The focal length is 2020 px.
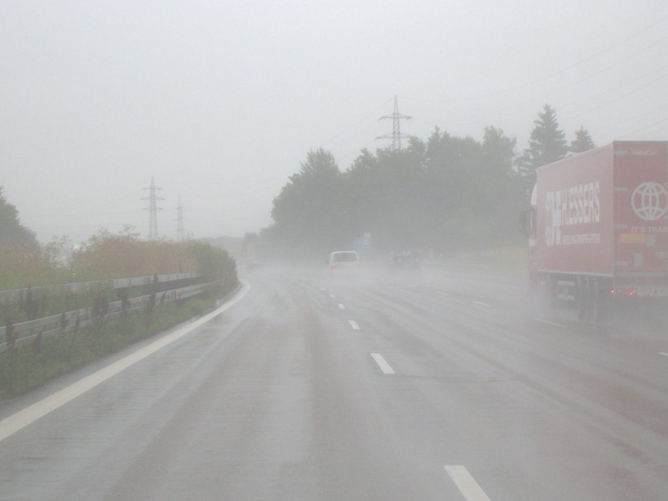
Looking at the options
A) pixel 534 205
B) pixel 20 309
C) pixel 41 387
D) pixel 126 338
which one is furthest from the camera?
pixel 534 205

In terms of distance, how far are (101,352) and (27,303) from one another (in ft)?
16.8

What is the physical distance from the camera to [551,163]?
42722 millimetres

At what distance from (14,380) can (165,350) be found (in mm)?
10302

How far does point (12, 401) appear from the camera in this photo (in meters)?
21.0

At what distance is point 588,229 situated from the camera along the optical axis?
140 ft

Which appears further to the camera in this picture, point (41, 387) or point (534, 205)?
point (534, 205)

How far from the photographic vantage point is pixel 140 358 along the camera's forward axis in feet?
102

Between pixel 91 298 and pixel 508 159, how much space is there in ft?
41.7

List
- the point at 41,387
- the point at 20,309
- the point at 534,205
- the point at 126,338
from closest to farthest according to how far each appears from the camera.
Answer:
the point at 41,387, the point at 20,309, the point at 126,338, the point at 534,205

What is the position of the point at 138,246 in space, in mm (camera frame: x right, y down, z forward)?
(-5107, -92, 52656)

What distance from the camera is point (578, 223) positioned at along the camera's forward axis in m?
42.7

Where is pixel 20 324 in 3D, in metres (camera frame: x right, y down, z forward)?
(-3.90, 0.91, 25.12)

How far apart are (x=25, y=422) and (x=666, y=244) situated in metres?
25.5

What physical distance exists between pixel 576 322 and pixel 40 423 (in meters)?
25.1

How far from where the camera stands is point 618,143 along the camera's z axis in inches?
1680

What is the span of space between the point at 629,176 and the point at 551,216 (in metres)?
1.84

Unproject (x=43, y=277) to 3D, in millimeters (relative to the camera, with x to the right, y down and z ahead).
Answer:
(-4403, 411, 30533)

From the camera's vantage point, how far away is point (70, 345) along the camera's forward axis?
2729cm

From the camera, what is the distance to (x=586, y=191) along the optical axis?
140 ft

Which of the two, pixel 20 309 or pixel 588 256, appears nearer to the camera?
pixel 20 309

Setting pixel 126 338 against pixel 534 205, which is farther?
pixel 534 205

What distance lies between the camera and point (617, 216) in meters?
42.6
